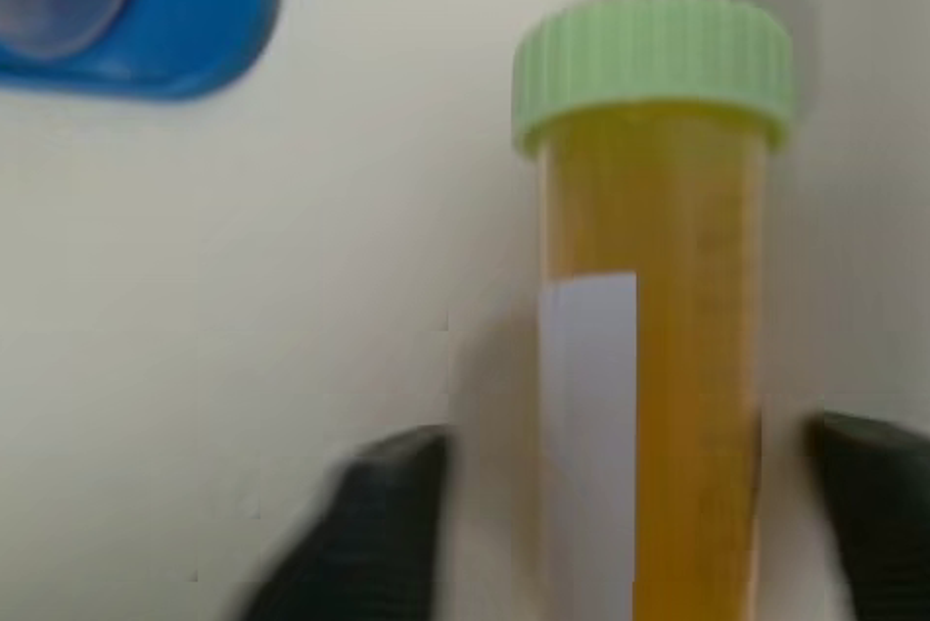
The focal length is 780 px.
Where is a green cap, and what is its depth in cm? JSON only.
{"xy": [658, 44], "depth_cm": 8.3}
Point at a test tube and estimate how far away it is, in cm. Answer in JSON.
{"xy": [649, 96], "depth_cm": 8.3}
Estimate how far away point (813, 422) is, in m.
0.103
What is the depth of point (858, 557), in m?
0.093
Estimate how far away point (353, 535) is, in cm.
7.7
